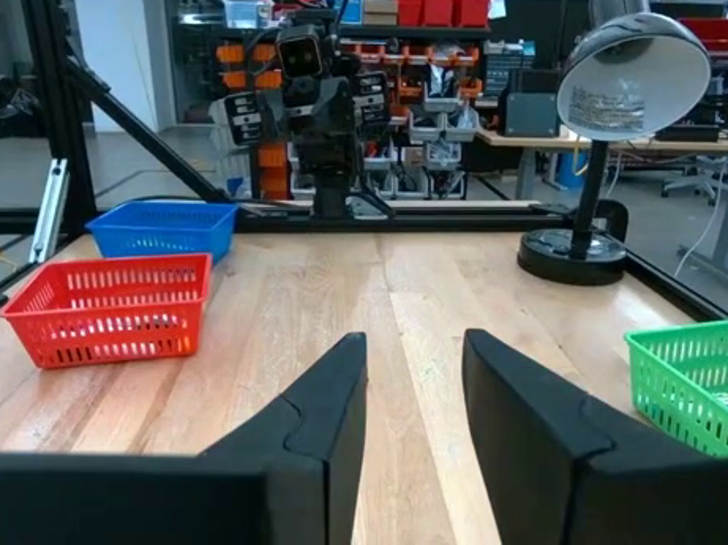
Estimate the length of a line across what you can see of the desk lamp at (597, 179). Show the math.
Physical span ≈ 28.7 cm
Edges: (559, 282), (659, 14)
Apparent span = √((659 − 559)² + (282 − 14)²) = 286 px
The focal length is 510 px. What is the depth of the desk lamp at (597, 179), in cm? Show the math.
Distance from the camera = focal length × physical span / apparent span = 510 × 28.7 / 286 = 51.2 cm
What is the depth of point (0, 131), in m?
0.745
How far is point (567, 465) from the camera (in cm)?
6.1
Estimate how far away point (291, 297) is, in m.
0.548
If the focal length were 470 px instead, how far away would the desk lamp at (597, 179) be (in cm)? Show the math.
Distance from the camera = focal length × physical span / apparent span = 470 × 28.7 / 286 = 47.2 cm
